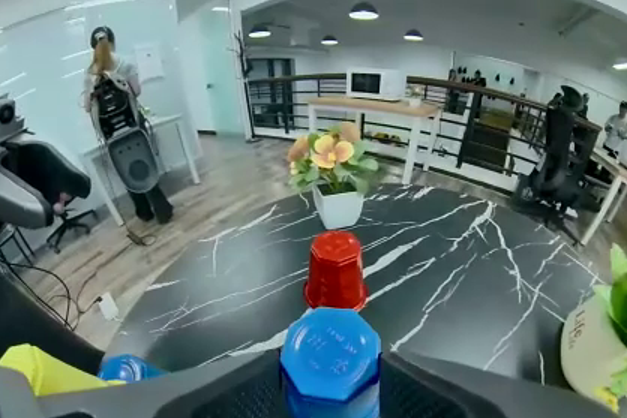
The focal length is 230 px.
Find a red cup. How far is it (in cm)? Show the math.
Position in the image: (336, 271)
Edges: (309, 271), (362, 271)
Size in pixels = 362 - 309 = 53 px
Real size ≈ 5.3 cm
Distance from the camera = focal length · real size / size in pixels = 230 · 5.3 / 53 = 23.0 cm
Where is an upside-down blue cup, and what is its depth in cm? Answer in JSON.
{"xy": [330, 370], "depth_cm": 10.4}
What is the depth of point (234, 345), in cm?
22.1
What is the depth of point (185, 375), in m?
0.068
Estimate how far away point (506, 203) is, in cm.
197.0
